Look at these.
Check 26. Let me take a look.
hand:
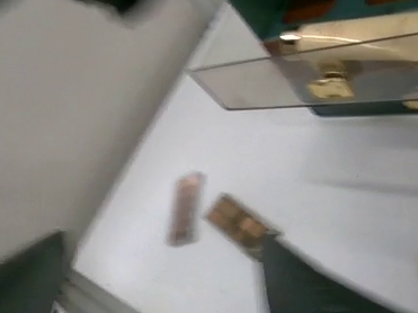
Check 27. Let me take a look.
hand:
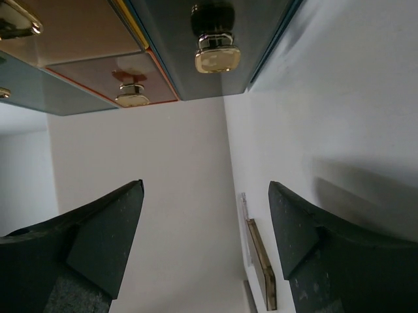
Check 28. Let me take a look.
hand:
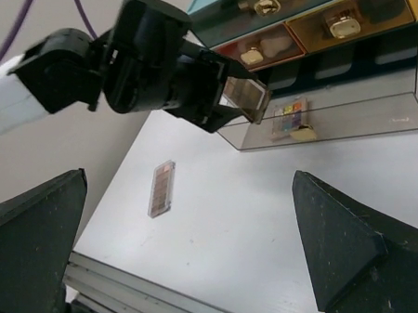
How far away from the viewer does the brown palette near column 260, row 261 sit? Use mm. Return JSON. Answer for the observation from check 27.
{"estimate_mm": 331}
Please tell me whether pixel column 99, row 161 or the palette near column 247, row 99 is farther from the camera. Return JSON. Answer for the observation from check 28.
{"estimate": "pixel column 99, row 161"}
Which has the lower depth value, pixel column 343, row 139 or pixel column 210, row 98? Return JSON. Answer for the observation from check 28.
{"estimate": "pixel column 210, row 98"}
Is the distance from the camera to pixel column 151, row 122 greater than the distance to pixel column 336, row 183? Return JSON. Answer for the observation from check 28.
{"estimate": true}
